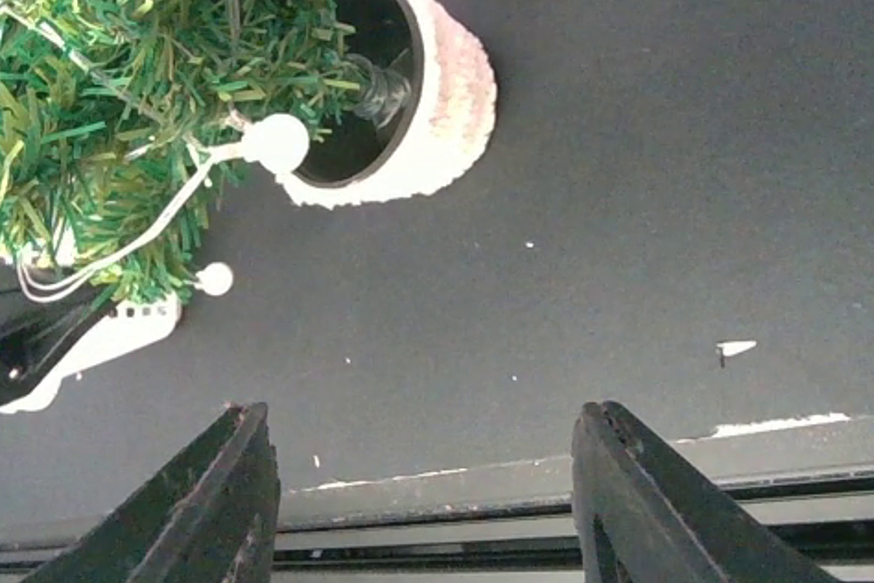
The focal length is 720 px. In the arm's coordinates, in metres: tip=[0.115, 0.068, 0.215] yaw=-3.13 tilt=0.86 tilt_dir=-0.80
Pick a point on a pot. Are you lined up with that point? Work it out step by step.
Pot: at (439, 115)
Going straight down, the gripper lands at: (790, 341)
Offset right in the picture ≈ -0.116 m
Offset up in the picture ≈ 0.090 m
Picture right, in the arm's axes = (cos(yaw), sin(yaw)) = (cos(-3.13), sin(-3.13)) = (-1.000, -0.012)
Picture up, in the arm's axes = (-sin(yaw), cos(yaw)) = (0.012, -1.000)
Move = offset right × picture right + offset up × picture up = -0.116 × (-1.000, -0.012) + 0.090 × (0.012, -1.000) = (0.117, -0.089) m
Goal = tip + move = (0.115, 0.068) + (0.117, -0.089) = (0.232, -0.021) m
Length of the move = √(0.117² + (-0.089)²) = 0.147 m
Lined up (within 0.02 m)? 0.147 ≥ 0.02, so no
